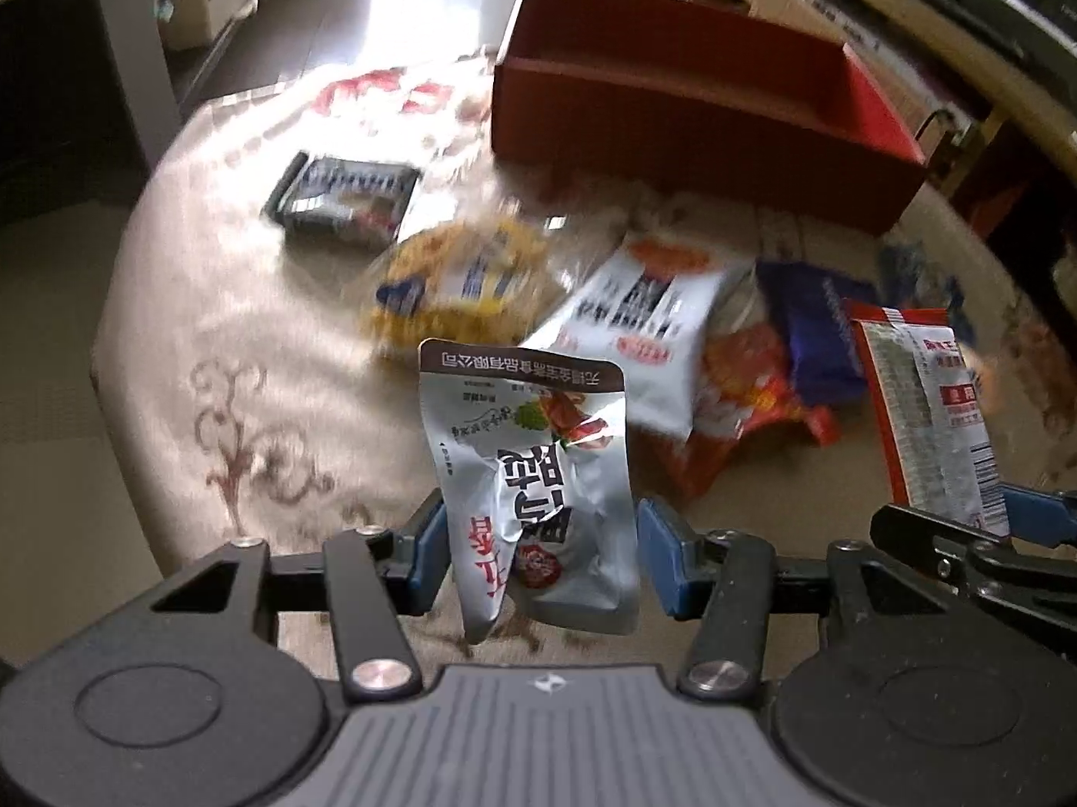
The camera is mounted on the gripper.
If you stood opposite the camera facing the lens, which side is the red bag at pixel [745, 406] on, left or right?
left
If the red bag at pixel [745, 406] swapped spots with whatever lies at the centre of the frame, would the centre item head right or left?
right
